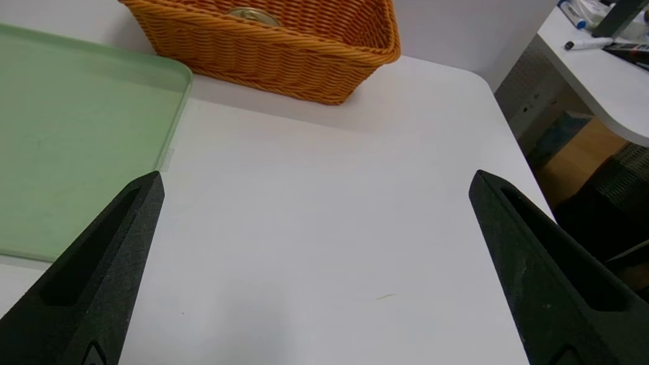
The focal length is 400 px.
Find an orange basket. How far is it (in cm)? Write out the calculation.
Position in the image: (306, 58)
Edges: (150, 40), (399, 40)
Apparent span = 399 - 150 = 249 px
Physical span ≈ 25.8 cm
Distance from the camera = focal length × physical span / apparent span = 400 × 25.8 / 249 = 41.4 cm
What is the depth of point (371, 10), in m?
0.500
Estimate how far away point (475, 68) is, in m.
0.597
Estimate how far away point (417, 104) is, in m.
0.509
